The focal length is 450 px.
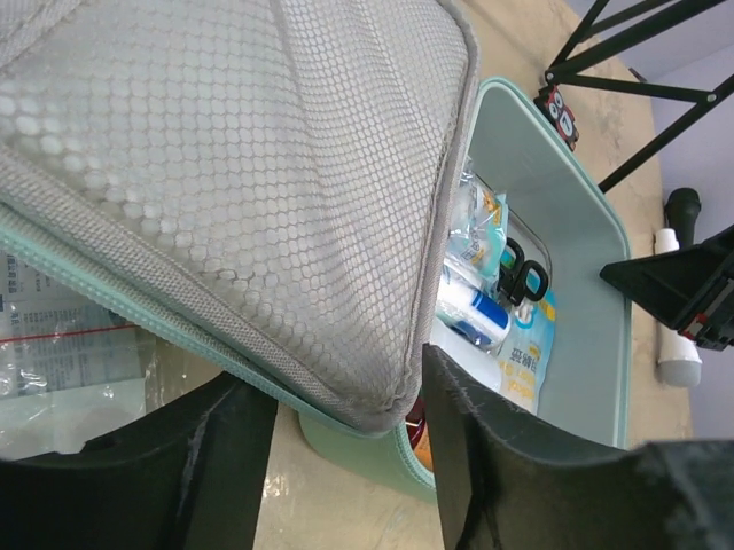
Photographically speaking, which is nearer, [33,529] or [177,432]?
[33,529]

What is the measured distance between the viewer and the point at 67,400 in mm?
172

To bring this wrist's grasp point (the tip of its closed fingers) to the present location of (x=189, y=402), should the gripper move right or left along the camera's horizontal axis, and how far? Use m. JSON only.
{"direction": "left", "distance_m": 0.030}

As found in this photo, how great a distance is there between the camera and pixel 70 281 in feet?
0.279

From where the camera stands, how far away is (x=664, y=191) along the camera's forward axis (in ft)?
2.476

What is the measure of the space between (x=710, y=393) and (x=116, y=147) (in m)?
0.835

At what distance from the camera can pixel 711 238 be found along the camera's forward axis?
1.016ft

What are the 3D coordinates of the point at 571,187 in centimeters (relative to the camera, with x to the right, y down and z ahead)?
(15.6, -7.2, 35.2)

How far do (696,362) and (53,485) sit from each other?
2.320 feet

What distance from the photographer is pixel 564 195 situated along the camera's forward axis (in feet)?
1.182

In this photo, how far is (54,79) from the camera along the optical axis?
0.268 ft

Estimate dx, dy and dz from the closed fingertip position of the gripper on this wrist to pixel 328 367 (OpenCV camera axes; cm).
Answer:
(-0.4, 0.0, -2.6)

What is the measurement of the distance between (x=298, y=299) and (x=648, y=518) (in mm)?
93

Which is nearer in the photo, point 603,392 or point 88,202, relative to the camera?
point 88,202

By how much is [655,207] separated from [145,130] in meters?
0.798

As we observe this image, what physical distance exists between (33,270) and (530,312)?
33.1 cm

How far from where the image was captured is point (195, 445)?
0.238 ft

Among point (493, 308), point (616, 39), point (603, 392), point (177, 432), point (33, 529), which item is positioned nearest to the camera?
point (33, 529)

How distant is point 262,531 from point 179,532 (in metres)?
0.185

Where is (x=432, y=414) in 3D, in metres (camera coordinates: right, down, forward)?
(0.015, 0.034, 0.111)

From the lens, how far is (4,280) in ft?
0.545

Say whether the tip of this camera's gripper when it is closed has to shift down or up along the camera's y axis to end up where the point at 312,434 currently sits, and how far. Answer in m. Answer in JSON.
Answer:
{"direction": "down", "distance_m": 0.059}

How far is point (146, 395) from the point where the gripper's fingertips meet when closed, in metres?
0.106

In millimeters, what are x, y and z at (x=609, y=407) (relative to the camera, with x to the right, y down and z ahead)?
(179, 98, 337)

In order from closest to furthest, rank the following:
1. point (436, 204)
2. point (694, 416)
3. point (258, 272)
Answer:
point (258, 272)
point (436, 204)
point (694, 416)

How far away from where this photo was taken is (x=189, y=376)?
211 mm
